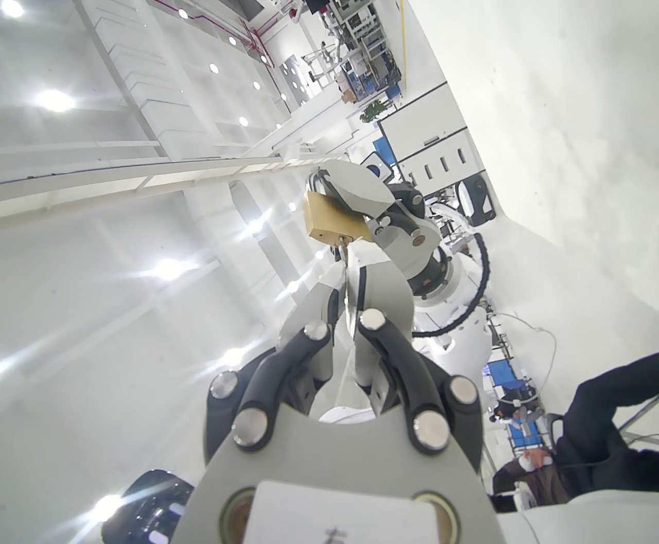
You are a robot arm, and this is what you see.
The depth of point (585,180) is 22cm.
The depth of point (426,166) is 186cm.
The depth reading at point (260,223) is 412cm.
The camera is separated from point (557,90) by 20cm.
